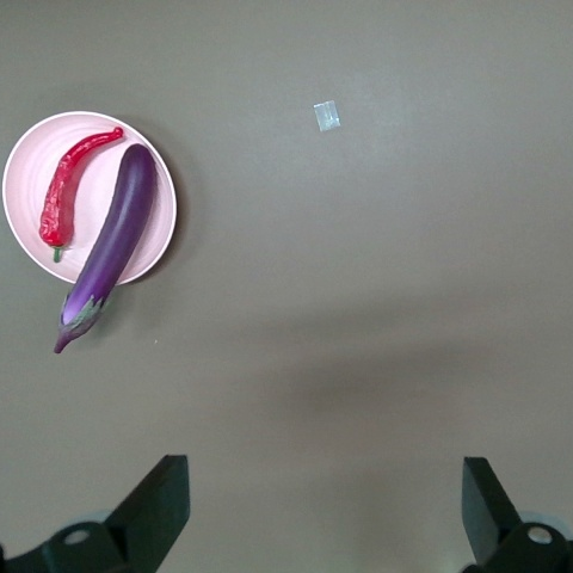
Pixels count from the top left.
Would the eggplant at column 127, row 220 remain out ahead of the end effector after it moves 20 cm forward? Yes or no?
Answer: yes
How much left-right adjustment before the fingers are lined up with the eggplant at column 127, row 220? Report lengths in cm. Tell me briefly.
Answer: Looks like 24 cm to the left.
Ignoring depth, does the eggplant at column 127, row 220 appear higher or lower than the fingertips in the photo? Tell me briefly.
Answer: The eggplant at column 127, row 220 is higher in the photo.
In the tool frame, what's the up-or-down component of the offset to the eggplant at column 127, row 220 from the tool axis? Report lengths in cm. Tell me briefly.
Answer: Nudge it 11 cm up.
